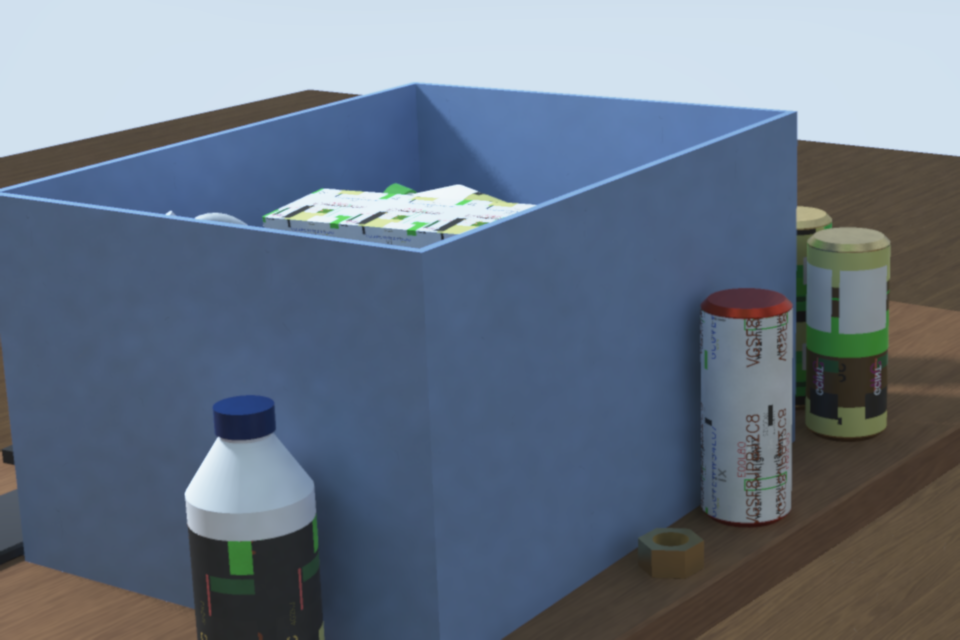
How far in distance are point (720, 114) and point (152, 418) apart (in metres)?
0.431

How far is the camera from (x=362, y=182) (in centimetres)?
135.4

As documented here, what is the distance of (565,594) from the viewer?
1.068 metres

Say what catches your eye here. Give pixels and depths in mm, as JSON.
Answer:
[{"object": "bottle", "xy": [253, 532], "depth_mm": 935}]

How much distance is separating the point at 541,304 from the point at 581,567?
162 millimetres

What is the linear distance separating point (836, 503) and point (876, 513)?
0.056m

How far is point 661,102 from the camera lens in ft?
4.196

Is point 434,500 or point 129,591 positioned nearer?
point 434,500

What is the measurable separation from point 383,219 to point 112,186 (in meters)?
0.161

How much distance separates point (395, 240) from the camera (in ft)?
3.724

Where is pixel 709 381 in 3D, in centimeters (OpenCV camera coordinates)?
(13.3, 3.6, 113.6)

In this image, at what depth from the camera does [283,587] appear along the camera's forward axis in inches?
37.32

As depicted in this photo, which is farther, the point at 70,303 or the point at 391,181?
the point at 391,181

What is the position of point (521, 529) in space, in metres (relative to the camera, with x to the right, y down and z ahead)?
(0.022, 0.109, 1.022)

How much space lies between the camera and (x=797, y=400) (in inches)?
52.89

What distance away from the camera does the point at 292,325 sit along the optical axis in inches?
38.39

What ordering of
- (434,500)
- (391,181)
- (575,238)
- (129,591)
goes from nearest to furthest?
(434,500) < (575,238) < (129,591) < (391,181)

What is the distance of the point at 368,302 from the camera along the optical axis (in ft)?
3.093
